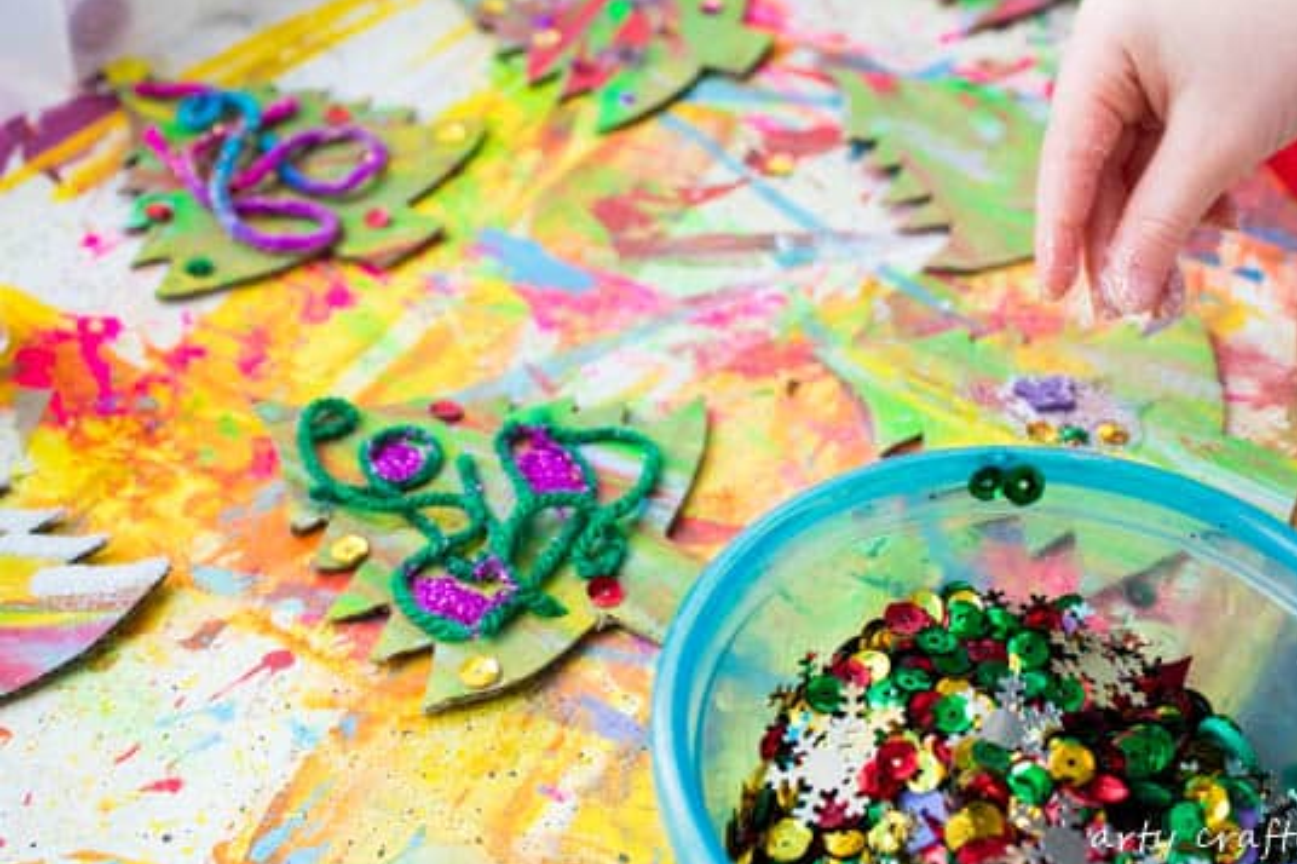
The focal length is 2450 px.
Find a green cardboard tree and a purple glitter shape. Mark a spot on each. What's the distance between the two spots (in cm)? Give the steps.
Green cardboard tree: pixel (492, 526), depth ≈ 51.9 cm
Purple glitter shape: pixel (463, 596), depth ≈ 50.6 cm
Offset across the image ≈ 1.5 cm
Depth offset = 51.9 - 50.6 = 1.3 cm
Straight-line distance = √(offset across the image² + depth offset²) = √(1.5² + 1.3²) = 2.0 cm
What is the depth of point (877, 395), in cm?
55.6
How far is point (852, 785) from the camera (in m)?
0.467
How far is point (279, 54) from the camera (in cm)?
65.5
